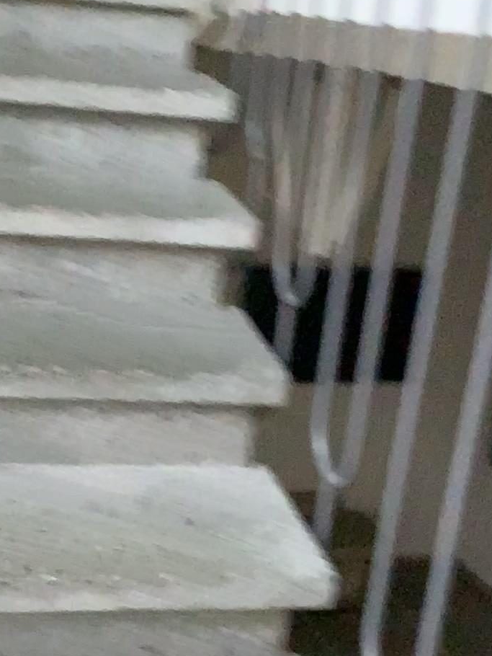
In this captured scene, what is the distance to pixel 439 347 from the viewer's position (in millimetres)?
1326

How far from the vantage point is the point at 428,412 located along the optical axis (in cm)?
137

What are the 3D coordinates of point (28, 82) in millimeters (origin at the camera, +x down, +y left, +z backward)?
(-442, 394, -2098)

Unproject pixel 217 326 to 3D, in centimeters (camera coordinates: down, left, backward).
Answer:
(0, 5, -183)

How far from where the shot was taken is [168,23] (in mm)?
2389

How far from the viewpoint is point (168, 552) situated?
1463 millimetres

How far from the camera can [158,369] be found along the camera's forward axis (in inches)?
67.1

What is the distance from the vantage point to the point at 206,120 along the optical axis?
2.23 meters

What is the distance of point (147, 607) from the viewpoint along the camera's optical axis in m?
1.39

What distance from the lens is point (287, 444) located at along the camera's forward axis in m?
1.70

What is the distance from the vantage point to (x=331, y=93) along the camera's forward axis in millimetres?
4273

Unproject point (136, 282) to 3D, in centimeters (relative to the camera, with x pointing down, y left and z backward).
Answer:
(-8, 18, -192)

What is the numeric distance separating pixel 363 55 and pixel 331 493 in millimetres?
1497
